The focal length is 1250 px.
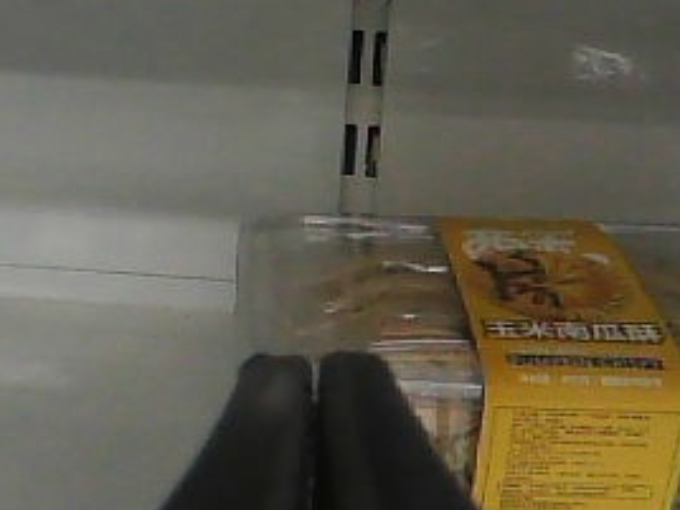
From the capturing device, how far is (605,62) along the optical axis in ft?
2.002

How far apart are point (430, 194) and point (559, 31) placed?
0.346 feet

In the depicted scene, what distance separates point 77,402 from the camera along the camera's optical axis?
1.931ft

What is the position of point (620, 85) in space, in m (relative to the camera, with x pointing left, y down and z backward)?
(-0.138, -0.084, -0.614)

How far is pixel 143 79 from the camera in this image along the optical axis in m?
0.628

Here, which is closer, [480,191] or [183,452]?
[183,452]

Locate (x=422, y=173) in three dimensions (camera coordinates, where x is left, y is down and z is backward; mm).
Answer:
(-42, -41, -639)

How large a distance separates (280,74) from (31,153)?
13.8cm

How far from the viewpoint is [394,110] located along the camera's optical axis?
0.626 m

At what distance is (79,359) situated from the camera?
62.4cm

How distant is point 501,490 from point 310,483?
14.75 inches

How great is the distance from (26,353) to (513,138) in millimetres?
265

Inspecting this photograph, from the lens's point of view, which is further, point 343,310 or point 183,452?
point 183,452

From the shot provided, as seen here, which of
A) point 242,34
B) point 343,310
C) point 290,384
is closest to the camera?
point 290,384

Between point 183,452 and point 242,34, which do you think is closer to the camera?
point 183,452

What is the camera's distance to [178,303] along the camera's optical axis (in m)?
0.674

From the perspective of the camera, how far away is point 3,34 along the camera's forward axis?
0.622m

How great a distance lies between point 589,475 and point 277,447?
37.7cm

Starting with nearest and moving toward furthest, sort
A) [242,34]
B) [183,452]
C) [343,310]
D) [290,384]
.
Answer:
[290,384]
[343,310]
[183,452]
[242,34]

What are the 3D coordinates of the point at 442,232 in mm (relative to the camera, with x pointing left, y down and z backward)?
(-45, -10, -549)

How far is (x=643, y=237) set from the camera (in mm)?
564

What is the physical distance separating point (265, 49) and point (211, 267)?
0.124m

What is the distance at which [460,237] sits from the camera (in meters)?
0.545
